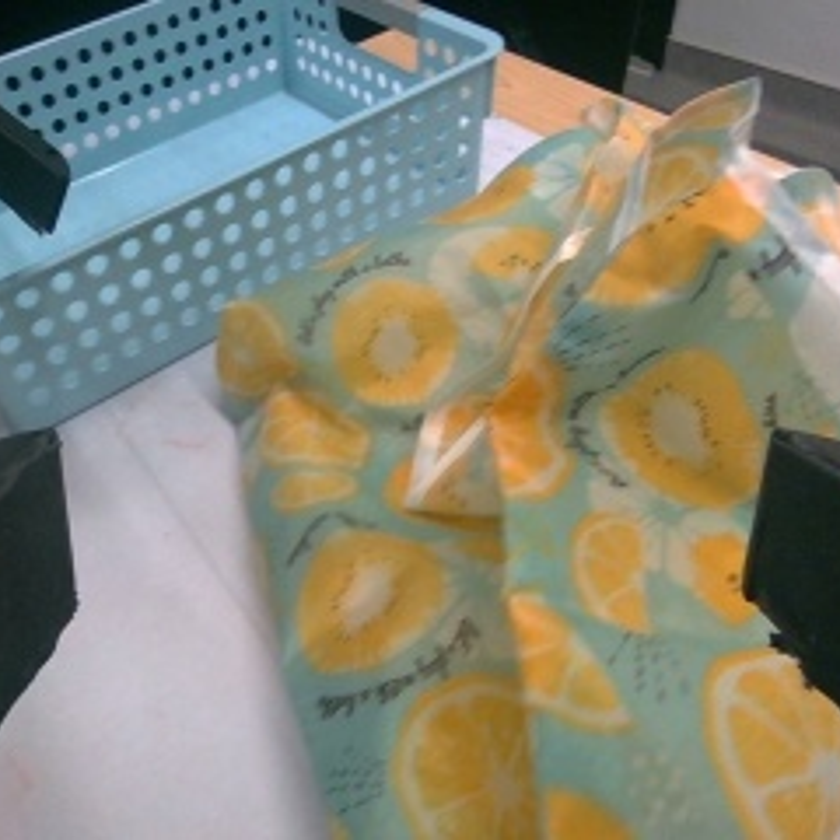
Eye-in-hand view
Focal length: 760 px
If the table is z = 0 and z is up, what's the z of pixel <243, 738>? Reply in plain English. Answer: It's 0.0 centimeters up.
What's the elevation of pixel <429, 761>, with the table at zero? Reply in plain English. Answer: Its height is 5.4 centimeters.
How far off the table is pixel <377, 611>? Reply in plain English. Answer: Its height is 5.0 centimeters.
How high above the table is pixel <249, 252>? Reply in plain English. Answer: It's 3.9 centimeters up.
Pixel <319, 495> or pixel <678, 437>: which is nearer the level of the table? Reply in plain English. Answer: Pixel <319, 495> is lower.
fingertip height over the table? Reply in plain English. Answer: The drop is 15.2 centimeters.
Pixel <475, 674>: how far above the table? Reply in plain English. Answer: It's 4.9 centimeters up.
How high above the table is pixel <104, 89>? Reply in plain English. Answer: It's 4.6 centimeters up.
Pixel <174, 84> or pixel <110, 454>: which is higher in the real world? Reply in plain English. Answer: Pixel <174, 84> is higher.
